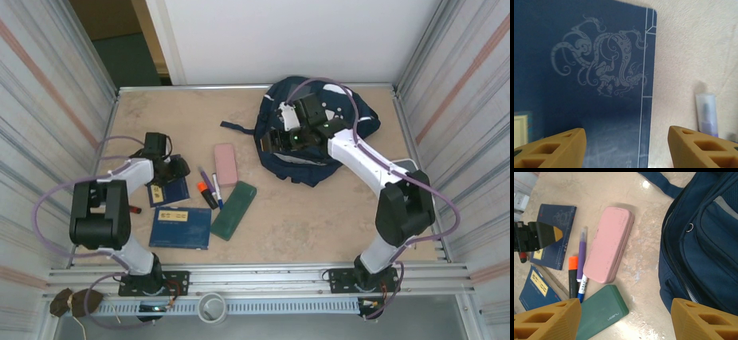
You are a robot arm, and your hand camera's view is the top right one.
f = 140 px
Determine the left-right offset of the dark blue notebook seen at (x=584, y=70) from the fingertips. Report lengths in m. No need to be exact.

0.03 metres left

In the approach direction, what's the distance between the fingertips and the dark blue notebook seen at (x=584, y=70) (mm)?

16 millimetres

